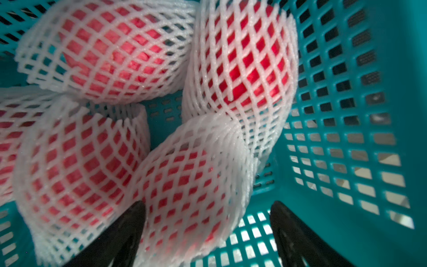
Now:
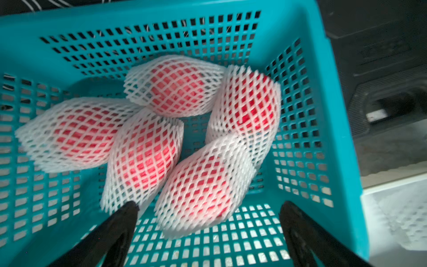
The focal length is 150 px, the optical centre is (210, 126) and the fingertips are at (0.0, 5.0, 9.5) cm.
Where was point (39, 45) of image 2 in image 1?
out of view
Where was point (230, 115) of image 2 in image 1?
[211, 89]
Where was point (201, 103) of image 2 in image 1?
[165, 73]
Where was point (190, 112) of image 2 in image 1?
[150, 91]
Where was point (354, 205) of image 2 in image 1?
out of view
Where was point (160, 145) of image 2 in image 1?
[97, 158]
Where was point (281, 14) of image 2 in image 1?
out of view
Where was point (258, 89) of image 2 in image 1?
[259, 31]
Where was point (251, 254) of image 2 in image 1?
out of view
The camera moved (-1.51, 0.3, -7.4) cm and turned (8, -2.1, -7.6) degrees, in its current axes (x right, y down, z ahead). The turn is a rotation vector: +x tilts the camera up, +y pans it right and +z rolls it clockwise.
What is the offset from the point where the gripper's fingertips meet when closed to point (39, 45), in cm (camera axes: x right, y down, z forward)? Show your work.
Match in image 1: out of view, so can't triangulate
Estimated depth ≈ 16.8 cm
Right of the camera ≈ -19.3 cm
Down from the camera ≈ -8.5 cm
From the fingertips = (right, down, depth) − fingertips = (-19.3, -8.5, 16.8) − (0.0, 5.0, 9.5) = (-19.3, -13.5, 7.3) cm
Between the fingers? no
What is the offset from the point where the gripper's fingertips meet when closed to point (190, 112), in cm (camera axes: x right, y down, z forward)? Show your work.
Match in image 1: (150, 91)
Lens distortion: small
Corrected for the turn = (150, 91) rotated by (-8, 2.1, 7.6) degrees = (161, 106)
Disparity in x = 161 − 190 = -29 px
Pixels from centre = 161 − 210 = -49 px
Depth = (focal length × move right − pixels from centre × move ahead) ÷ disparity = (150 × (-1.51) − (-49) × (-7.4)) ÷ (-29) = (-226.5 − 362.6) ÷ (-29) = -589.1 ÷ (-29) = 20.3 cm
Right of the camera = (x − centre x) × depth ÷ focal length = (190 − 210) × 20.3 ÷ 150 = -2.7 cm
Down from the camera = (y − centre y) × depth ÷ focal length = (112 − 126) × 20.3 ÷ 150 = -1.9 cm
From the fingertips = (right, down, depth) − fingertips = (-2.7, -1.9, 20.3) − (0.0, 5.0, 9.5) = (-2.7, -6.9, 10.8) cm
Between the fingers? no
